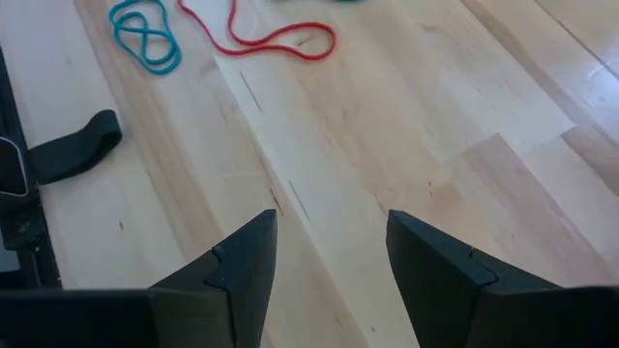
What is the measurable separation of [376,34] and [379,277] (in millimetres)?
164

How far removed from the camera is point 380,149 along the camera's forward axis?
0.643 ft

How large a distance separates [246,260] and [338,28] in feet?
0.664

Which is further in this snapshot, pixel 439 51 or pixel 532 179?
pixel 439 51

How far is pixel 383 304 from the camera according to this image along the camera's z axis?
169mm

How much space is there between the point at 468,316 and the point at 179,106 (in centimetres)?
20.7

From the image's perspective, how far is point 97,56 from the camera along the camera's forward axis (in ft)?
0.762

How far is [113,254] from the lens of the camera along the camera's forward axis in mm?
186

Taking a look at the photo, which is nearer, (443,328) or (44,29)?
(443,328)

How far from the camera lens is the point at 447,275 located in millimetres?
70

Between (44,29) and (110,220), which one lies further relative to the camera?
(44,29)

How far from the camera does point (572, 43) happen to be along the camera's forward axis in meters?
0.210

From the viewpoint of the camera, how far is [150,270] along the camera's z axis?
0.182 meters

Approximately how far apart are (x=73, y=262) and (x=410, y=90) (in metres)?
0.235

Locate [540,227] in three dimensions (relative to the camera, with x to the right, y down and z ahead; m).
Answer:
(0.131, 0.031, 0.176)

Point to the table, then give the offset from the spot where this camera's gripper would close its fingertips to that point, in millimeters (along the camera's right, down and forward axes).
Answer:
(406, 115), offset (53, -55, 93)

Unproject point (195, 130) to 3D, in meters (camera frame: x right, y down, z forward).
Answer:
(-0.074, -0.028, 0.208)

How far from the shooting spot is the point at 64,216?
19.5 cm
